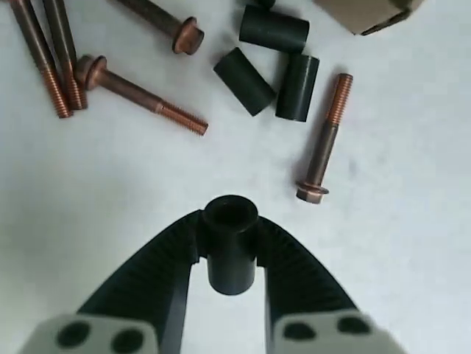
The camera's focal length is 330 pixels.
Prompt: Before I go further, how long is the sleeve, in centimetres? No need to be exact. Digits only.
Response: 4

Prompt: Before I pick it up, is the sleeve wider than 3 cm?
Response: no

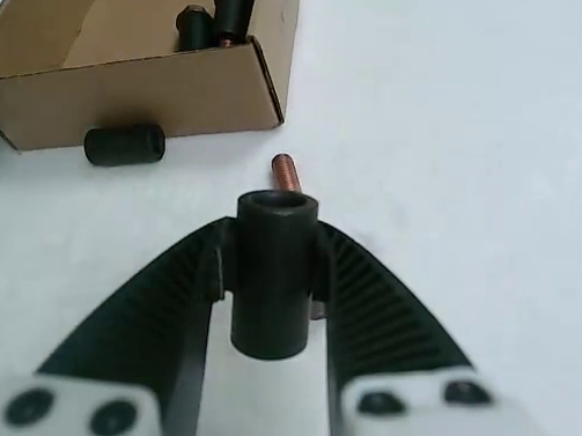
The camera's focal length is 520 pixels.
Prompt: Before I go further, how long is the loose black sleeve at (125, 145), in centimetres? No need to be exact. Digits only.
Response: 4

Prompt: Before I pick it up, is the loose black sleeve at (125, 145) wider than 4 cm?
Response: no

